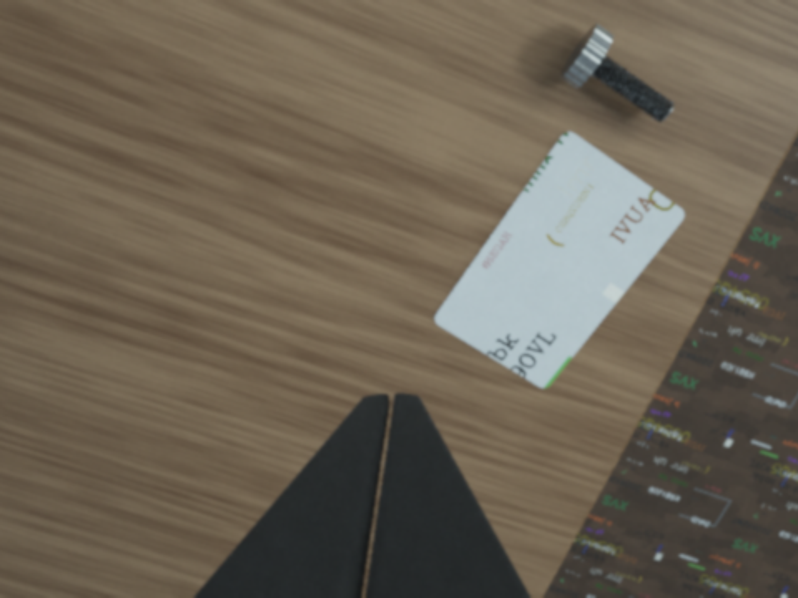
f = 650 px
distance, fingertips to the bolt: 14.3cm
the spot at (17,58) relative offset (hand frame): left by 13.5cm, up by 6.0cm and forward by 13.2cm
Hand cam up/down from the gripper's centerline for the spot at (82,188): up
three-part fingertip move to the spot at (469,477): right by 2.1cm, down by 10.6cm and forward by 13.2cm
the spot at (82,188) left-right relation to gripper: left
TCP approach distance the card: 12.9cm
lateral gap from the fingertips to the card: right by 5.3cm
